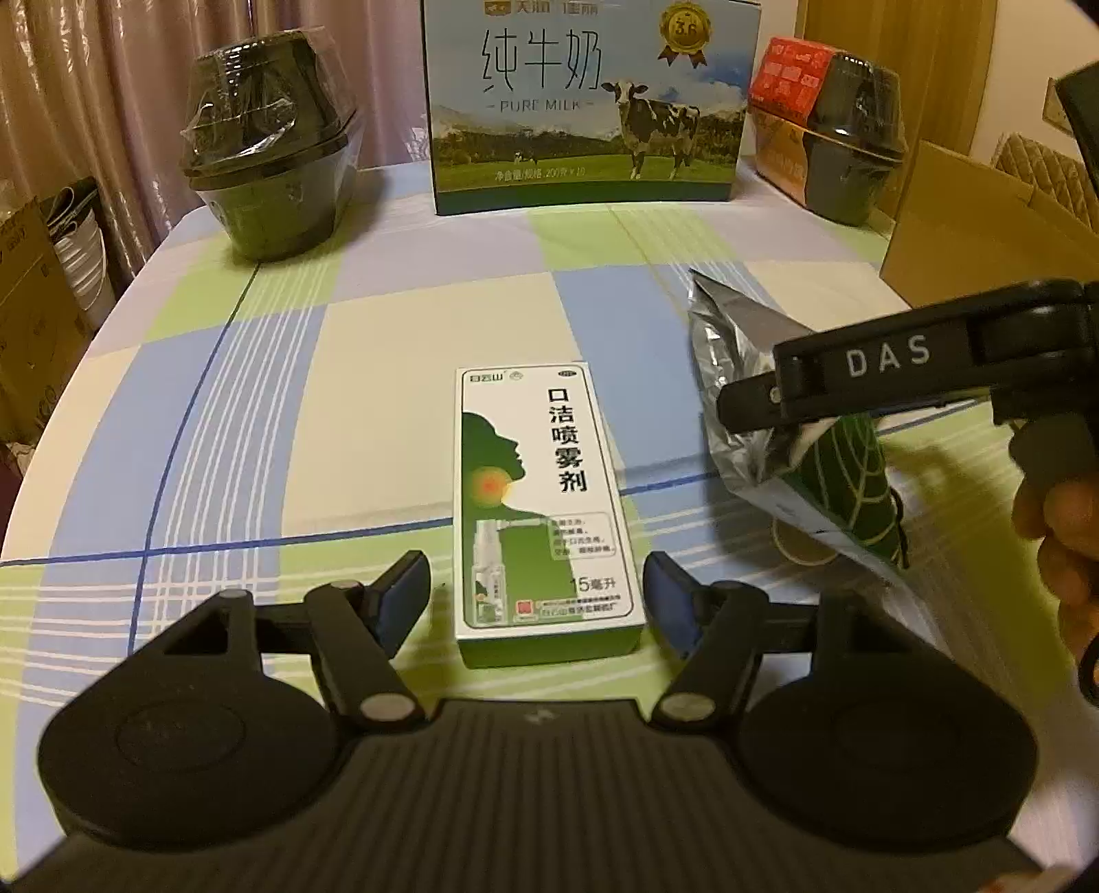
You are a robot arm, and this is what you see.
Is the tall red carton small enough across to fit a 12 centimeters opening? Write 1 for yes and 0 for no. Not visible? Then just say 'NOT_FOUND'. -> NOT_FOUND
Point to the milk carton, then give the depth in centimetres. Not visible? Then just say 'NOT_FOUND'. -> (584, 104), 31.9 centimeters
Where in the image can you see a checked cloth? Not visible? Then just say 'NOT_FOUND'. -> (385, 358)
From this vantage point, how far off is the spray box? Not visible? Then just say 'NOT_FOUND'. -> 16.1 centimeters
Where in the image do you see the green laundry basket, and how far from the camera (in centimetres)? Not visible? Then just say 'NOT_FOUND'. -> NOT_FOUND
